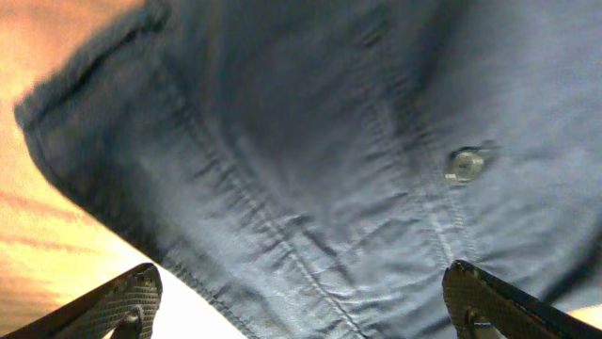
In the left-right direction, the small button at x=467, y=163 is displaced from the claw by 7.9 centimeters to the right.
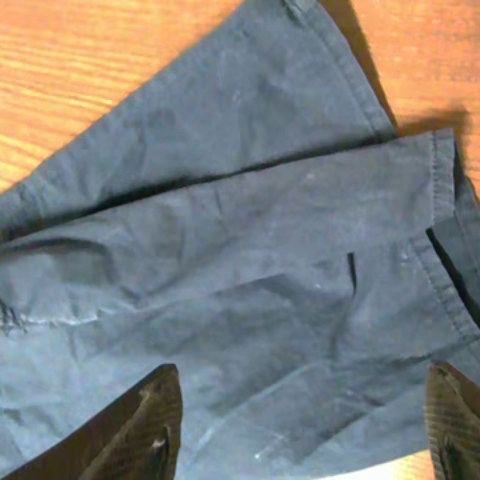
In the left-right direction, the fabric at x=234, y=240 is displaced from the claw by 4.5 centimeters to the left.
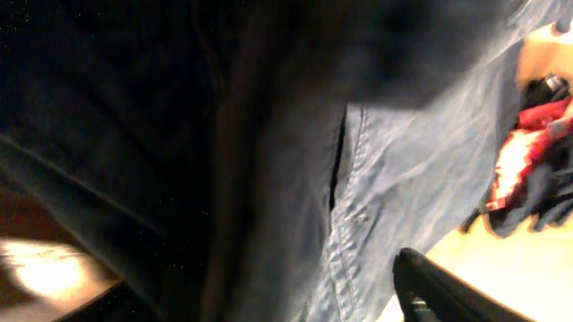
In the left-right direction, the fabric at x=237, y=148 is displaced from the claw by 1.4 centimeters to the left.
